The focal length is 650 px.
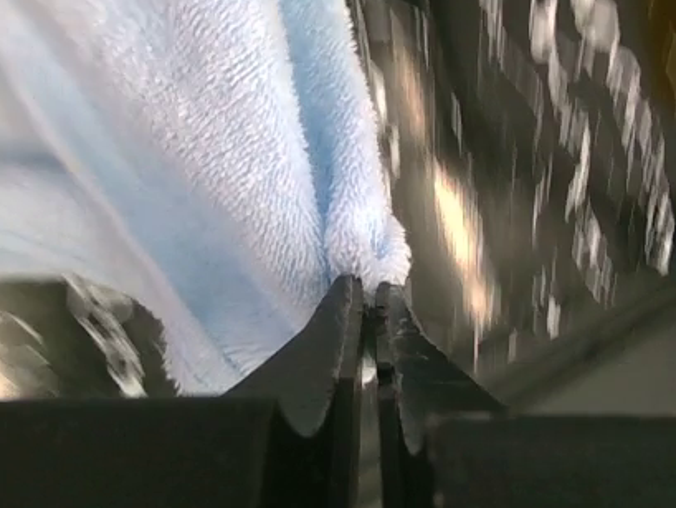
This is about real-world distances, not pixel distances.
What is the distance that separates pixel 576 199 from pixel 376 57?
0.164 metres

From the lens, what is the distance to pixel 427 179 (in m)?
0.364

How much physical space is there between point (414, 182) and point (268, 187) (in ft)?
0.650

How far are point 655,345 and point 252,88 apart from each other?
38.7cm

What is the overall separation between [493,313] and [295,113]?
25.7 cm

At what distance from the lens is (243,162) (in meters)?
0.176

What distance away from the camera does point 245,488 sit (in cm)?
3.6

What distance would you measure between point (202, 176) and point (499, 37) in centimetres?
25.4

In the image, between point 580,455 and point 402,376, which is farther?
point 402,376

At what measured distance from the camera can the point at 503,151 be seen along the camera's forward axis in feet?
1.248

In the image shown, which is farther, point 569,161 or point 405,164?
point 569,161

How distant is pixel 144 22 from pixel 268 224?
67mm

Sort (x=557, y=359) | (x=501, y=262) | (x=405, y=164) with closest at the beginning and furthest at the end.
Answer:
(x=405, y=164) < (x=501, y=262) < (x=557, y=359)

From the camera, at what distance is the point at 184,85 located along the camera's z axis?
17.9 cm

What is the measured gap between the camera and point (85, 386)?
313 millimetres

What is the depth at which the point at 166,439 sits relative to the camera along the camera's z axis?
1.35 inches

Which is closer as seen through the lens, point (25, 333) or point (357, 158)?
point (357, 158)

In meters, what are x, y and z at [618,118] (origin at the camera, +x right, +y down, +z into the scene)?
(0.187, -0.090, 0.411)

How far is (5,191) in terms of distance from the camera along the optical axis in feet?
0.723

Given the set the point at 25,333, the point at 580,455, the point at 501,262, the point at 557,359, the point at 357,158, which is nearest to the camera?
the point at 580,455

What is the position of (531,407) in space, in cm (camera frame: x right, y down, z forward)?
(12.5, 9.9, 41.5)

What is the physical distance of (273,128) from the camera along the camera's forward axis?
0.173m

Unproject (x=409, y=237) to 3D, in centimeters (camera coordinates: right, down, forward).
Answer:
(4.1, -1.0, 36.4)
